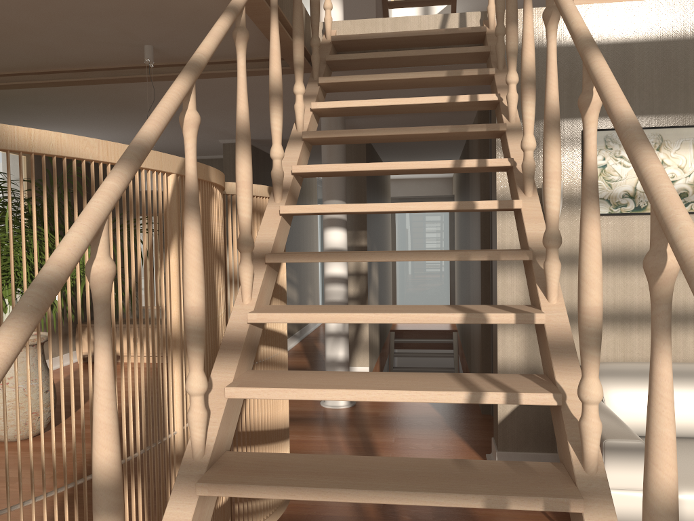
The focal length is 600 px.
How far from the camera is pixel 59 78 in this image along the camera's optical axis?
12.4 ft

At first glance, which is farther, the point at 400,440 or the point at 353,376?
the point at 400,440

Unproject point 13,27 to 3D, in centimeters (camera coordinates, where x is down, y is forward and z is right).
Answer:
(-116, 300, -167)

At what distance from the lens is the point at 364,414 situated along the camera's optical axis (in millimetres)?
4775

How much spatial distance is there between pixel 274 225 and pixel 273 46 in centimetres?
68

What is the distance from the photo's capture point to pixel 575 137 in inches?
135

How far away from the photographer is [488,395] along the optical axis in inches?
58.8

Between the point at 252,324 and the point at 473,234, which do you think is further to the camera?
the point at 473,234

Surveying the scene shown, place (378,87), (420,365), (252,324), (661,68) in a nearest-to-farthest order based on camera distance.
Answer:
(252,324)
(378,87)
(661,68)
(420,365)

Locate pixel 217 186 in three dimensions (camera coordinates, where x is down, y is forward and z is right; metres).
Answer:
(-0.25, 2.06, -0.45)

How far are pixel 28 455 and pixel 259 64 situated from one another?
2947 millimetres

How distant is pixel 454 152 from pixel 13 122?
462 cm

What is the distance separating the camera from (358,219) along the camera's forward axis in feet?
19.4

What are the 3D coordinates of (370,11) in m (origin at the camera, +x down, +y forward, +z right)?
(-2.96, 7.17, 0.28)

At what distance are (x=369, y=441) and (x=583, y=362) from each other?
300 cm

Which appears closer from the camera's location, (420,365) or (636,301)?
(636,301)

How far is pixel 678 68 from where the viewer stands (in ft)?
11.0

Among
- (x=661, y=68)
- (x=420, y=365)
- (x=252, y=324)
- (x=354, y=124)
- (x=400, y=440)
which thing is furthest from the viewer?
(x=420, y=365)

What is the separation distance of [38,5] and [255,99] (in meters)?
1.74

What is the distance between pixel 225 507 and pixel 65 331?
555 cm

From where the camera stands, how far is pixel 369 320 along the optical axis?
5.71ft

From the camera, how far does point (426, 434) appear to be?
14.0 ft

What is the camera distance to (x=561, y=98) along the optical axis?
11.3 feet
